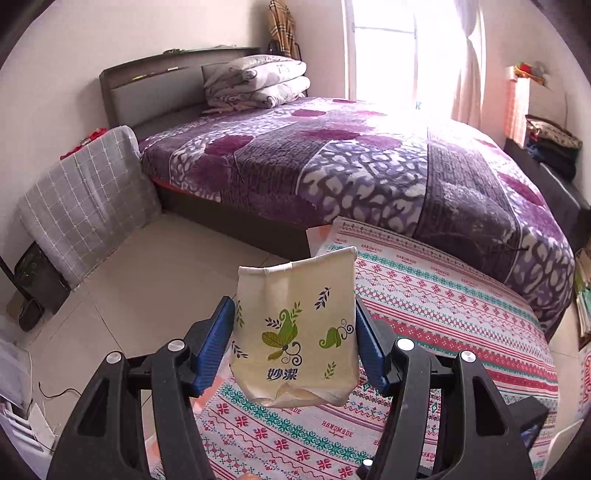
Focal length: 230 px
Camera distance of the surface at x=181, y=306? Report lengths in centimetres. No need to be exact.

Roughly 65 cm.

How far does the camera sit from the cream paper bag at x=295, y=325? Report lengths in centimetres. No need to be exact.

10 cm.

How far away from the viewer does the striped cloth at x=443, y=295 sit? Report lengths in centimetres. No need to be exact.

I'd say 32 cm.

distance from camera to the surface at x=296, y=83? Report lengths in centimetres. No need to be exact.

Roughly 140 cm.

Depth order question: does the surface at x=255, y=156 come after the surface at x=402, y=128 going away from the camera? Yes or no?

no

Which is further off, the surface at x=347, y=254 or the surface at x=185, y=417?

The surface at x=347, y=254 lies farther out.

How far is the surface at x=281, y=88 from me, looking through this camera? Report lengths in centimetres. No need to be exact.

The depth is 128 cm.

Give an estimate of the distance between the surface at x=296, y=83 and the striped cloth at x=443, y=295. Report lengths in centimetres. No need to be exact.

About 171 cm, straight-line.

